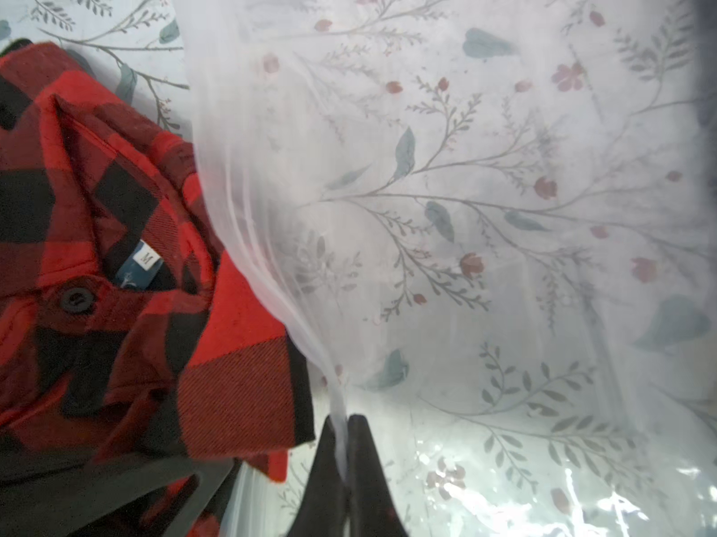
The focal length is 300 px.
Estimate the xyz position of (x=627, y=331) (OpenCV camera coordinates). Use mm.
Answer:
(124, 27, 145)

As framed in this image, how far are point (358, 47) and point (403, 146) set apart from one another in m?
0.07

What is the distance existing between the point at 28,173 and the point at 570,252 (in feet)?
0.89

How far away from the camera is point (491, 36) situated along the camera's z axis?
0.572ft

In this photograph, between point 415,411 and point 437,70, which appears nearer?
point 415,411

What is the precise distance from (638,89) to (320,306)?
0.20 meters

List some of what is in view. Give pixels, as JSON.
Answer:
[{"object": "slippery clear plastic vacuum bag", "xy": [477, 209]}]

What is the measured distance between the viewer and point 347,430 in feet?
0.30

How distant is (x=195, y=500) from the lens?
10.6cm

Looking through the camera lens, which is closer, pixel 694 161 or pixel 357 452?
pixel 357 452

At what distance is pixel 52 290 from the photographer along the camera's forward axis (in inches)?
5.18

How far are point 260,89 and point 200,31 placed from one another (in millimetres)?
63

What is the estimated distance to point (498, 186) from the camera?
0.528 ft

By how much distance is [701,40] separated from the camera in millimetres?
163

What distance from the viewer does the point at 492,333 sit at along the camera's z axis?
0.493 feet

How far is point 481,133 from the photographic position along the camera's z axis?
0.17m

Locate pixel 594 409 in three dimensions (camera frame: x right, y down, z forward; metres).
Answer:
(0.106, 0.059, 0.142)
